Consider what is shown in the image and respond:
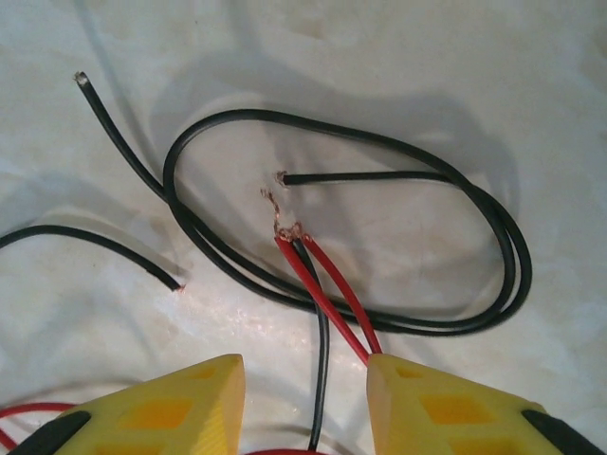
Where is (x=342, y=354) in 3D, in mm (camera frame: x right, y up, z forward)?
(14, -44, 133)

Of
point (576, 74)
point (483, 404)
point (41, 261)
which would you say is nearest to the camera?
point (483, 404)

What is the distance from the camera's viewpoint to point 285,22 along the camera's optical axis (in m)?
0.105

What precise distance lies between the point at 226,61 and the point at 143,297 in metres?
0.083

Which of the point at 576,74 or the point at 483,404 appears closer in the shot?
the point at 483,404

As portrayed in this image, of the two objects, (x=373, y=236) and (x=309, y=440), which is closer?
(x=373, y=236)

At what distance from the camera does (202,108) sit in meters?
0.113

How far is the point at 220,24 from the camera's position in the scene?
106 millimetres

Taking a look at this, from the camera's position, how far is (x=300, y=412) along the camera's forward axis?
0.140 meters

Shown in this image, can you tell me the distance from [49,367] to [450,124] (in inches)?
6.53

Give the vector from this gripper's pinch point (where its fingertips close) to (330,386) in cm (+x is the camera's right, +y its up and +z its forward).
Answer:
(0.9, -2.2, 4.3)

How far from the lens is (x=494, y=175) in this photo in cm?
11.4

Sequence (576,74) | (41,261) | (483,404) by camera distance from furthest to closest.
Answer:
(41,261), (576,74), (483,404)

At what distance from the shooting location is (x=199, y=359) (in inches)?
5.36

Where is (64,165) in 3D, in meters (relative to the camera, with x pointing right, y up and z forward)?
(-0.077, 0.021, 0.119)

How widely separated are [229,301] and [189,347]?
24 millimetres

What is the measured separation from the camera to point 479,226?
0.118 metres

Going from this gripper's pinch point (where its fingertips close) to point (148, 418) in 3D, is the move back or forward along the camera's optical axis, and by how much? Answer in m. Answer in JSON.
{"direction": "back", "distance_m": 0.024}

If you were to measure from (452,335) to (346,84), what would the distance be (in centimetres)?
8.8

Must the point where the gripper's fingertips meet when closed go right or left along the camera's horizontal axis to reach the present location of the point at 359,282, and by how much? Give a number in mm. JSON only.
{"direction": "right", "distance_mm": 18}

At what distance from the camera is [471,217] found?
11.7cm

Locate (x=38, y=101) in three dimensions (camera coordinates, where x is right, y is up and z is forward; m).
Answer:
(-0.082, 0.040, 0.114)

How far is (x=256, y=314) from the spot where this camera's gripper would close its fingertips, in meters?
0.041

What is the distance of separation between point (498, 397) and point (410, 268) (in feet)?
0.190

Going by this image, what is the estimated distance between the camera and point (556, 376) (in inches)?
5.16

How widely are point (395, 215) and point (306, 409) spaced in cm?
8.0

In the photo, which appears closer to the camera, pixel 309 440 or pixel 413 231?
pixel 413 231
